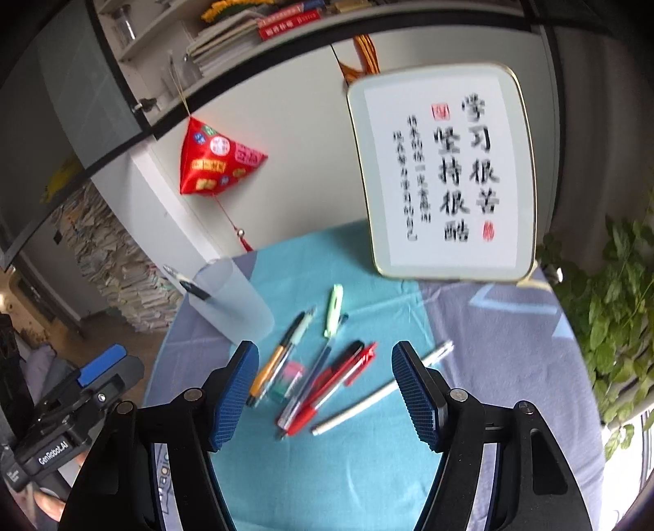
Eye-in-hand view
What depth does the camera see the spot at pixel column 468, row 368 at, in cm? 19.4 cm
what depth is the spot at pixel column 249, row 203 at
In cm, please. 62.6 cm
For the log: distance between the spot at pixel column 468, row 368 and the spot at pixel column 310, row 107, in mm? 534 mm
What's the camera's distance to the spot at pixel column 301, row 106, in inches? 17.3 in
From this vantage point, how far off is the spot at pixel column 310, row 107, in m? 0.442 m
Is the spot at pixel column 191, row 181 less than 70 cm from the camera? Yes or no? Yes
